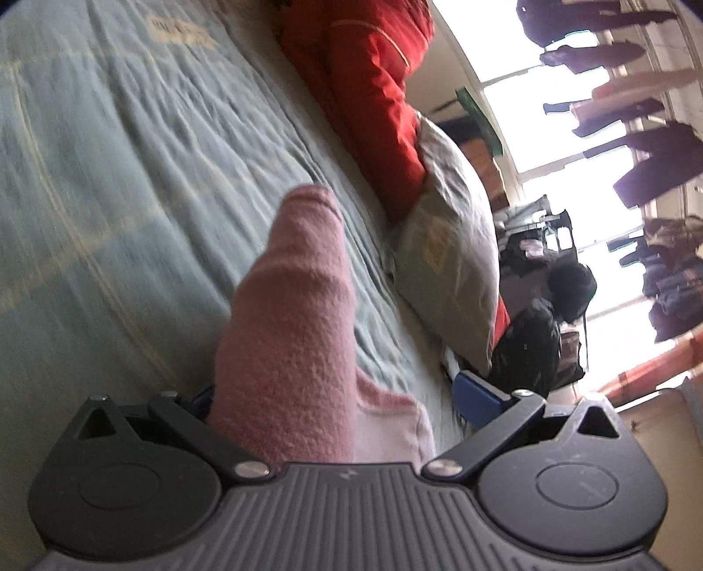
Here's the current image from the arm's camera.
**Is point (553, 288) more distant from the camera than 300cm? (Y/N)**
N

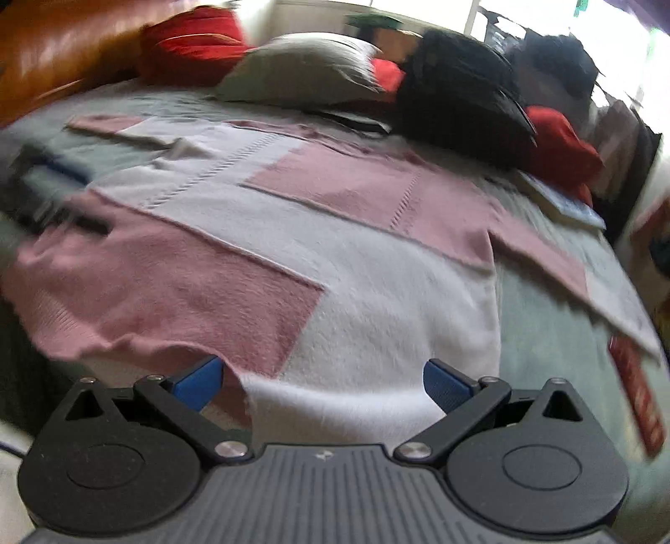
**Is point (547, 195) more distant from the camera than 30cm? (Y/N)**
Y

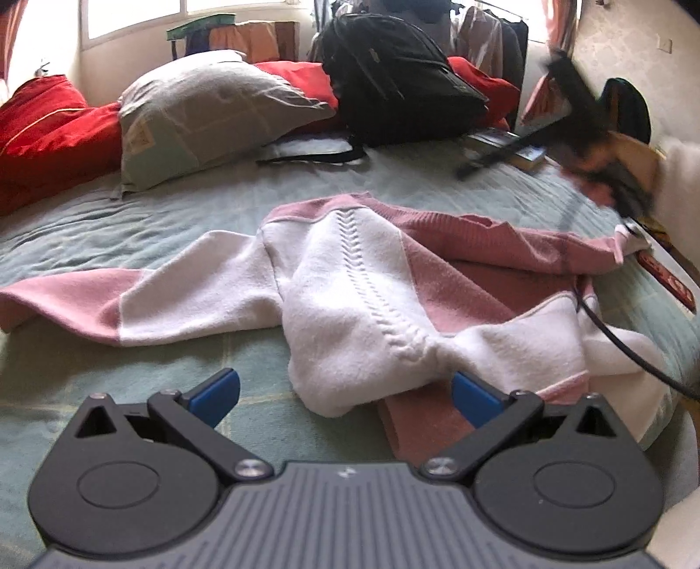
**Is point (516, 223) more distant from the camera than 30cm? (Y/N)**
Y

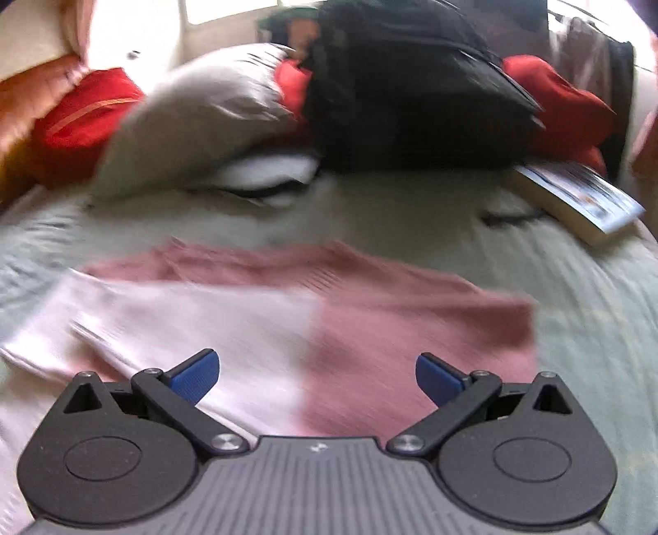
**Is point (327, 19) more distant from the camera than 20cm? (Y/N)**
Y

